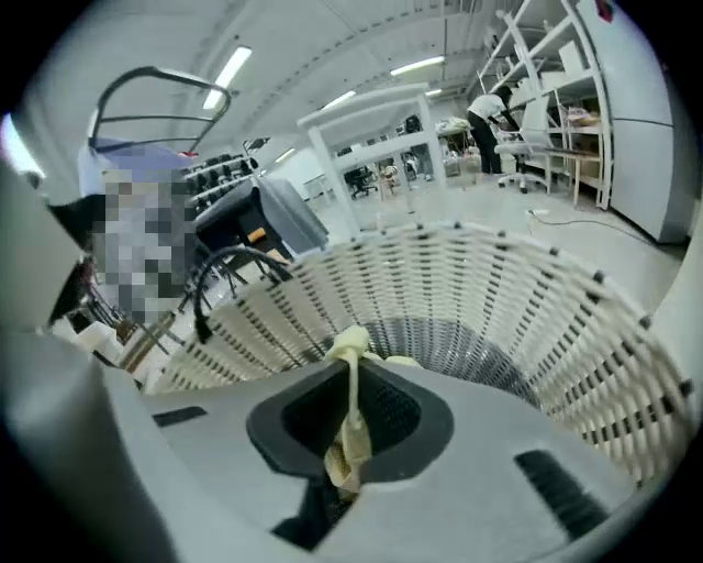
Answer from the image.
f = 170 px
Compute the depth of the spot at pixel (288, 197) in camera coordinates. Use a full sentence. Seen from the camera, the spot at pixel (288, 197) lies at a depth of 37.6 inches.
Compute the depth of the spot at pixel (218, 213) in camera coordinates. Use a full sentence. Seen from the camera, the spot at pixel (218, 213) lies at a depth of 25.5 inches.
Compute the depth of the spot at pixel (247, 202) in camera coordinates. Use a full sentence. Seen from the camera, the spot at pixel (247, 202) lies at a depth of 26.4 inches.
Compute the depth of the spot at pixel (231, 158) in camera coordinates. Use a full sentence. Seen from the camera, the spot at pixel (231, 158) lies at a depth of 102.3 inches.
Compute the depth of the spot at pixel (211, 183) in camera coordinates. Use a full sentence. Seen from the camera, the spot at pixel (211, 183) lies at a depth of 90.7 inches.
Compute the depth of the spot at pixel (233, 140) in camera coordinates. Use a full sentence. Seen from the camera, the spot at pixel (233, 140) lies at a depth of 112.3 inches.
